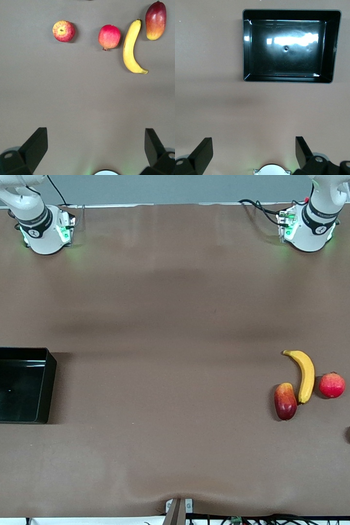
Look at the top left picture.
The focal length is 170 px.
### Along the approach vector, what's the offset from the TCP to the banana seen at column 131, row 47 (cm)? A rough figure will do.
I'd say 42 cm.

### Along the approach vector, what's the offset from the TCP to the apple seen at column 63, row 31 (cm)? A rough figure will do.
I'd say 39 cm.

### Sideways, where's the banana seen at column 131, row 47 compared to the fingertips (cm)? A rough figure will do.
10 cm to the right, roughly.

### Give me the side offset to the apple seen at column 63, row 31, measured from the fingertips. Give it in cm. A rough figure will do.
Should be 13 cm to the left.

